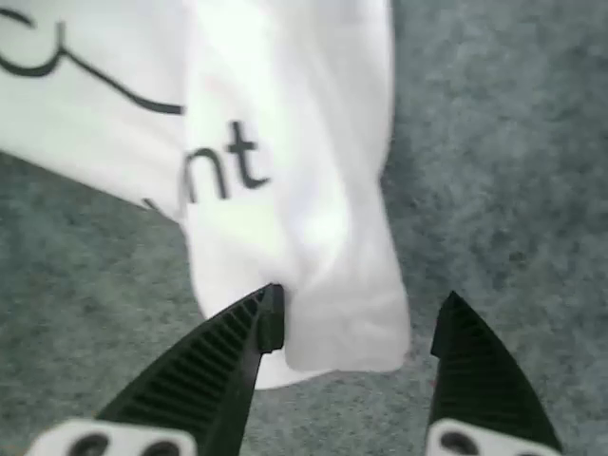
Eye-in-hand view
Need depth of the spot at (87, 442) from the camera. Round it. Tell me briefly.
7 cm, roughly.
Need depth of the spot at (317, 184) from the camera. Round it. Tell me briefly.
13 cm, roughly.
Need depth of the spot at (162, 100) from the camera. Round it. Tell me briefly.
13 cm, roughly.
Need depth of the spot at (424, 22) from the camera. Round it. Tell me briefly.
11 cm, roughly.
